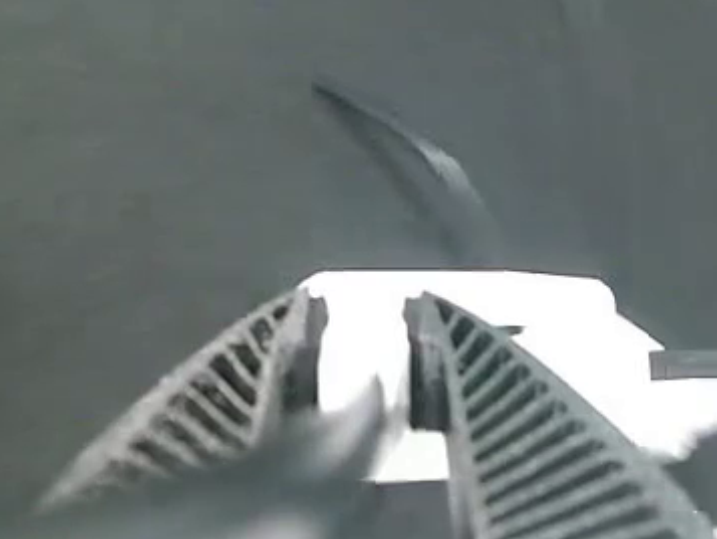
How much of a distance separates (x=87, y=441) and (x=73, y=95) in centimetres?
11.3

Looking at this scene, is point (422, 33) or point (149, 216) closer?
point (149, 216)

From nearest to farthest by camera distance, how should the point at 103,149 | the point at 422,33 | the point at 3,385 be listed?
the point at 3,385 → the point at 103,149 → the point at 422,33

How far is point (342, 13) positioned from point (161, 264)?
120 mm

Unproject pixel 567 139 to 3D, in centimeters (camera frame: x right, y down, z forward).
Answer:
(8.0, -4.9, 34.3)

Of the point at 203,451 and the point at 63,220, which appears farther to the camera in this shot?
the point at 63,220

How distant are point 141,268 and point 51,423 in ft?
0.17

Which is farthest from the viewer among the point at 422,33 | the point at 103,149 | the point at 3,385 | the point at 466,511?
the point at 422,33

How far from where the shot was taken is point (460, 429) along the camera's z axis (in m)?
0.10

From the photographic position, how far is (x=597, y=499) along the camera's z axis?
3.55 inches

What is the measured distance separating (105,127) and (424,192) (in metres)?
0.11

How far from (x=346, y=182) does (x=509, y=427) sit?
222 mm

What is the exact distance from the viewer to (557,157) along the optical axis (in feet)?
1.11

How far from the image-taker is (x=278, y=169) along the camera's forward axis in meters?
0.31

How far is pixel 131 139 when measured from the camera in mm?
306

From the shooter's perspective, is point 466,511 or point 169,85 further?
point 169,85

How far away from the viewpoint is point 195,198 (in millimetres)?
303

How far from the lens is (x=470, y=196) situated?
0.33 meters

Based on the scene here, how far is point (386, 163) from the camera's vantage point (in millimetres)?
323

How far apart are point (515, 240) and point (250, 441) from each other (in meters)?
0.24

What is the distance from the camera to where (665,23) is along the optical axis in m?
0.38

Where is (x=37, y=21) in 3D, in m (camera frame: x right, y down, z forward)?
(-0.109, -0.085, 0.314)

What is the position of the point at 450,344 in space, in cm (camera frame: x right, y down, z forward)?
(1.2, 1.0, 12.0)
